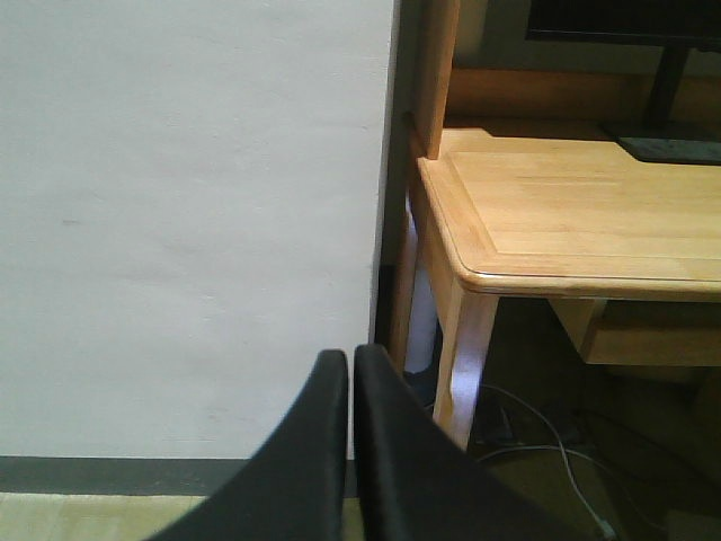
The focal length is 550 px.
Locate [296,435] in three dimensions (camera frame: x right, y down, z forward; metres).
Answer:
(-0.008, 0.028, 0.083)

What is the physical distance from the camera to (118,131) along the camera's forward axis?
0.752 metres

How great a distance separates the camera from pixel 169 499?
3.630 ft

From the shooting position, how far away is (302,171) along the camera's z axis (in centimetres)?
78.6

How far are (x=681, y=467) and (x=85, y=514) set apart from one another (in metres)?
1.260

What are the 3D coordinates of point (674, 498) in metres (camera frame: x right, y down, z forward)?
(0.688, 0.532, 1.191)

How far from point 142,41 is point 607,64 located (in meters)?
0.765

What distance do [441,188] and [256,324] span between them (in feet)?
1.306

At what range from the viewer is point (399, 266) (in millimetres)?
1102

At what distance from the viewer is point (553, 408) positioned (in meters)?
1.401

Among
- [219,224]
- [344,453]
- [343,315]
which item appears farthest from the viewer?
[343,315]

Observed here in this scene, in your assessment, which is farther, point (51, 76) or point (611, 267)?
point (51, 76)

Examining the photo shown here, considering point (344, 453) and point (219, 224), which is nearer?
point (344, 453)

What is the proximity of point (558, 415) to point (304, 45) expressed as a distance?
1.107 m

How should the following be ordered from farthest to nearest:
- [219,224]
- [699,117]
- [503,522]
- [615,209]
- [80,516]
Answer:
[80,516] → [699,117] → [219,224] → [615,209] → [503,522]

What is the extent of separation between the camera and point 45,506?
3.545ft

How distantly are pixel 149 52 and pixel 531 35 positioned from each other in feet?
1.658

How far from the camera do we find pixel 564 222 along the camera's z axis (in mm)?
636

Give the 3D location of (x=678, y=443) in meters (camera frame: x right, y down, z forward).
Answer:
(0.775, 0.461, 1.324)

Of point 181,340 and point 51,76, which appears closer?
point 51,76

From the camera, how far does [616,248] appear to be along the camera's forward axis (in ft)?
1.926

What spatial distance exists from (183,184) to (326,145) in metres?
0.211

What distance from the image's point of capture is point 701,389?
141.2 centimetres
